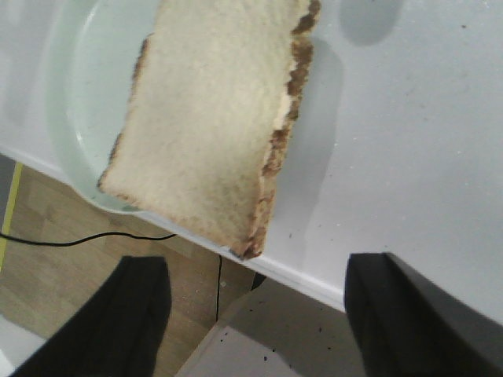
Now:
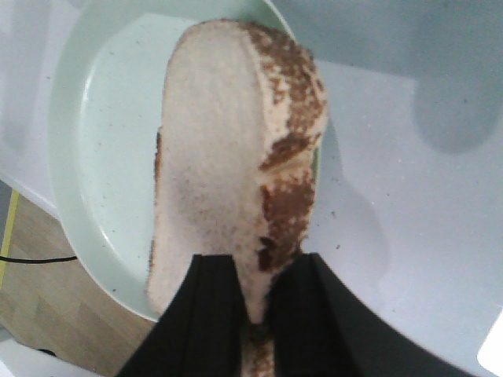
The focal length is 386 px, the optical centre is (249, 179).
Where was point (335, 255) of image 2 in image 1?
hidden
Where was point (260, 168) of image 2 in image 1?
moved
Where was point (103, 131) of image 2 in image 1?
[94, 85]
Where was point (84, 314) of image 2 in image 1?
hidden
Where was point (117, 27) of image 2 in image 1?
out of view
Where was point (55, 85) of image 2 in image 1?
[53, 47]
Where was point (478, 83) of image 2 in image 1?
out of view
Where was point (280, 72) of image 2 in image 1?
out of view
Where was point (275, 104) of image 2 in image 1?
out of view
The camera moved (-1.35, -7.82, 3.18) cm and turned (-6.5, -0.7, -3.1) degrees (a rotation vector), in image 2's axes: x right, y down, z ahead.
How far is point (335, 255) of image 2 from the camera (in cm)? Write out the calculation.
Match in image 1: hidden, so can't triangulate
Estimated depth ~ 18.2 cm
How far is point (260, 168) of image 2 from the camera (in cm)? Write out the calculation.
Match in image 1: it moved, so can't triangulate
Estimated depth ~ 9.4 cm
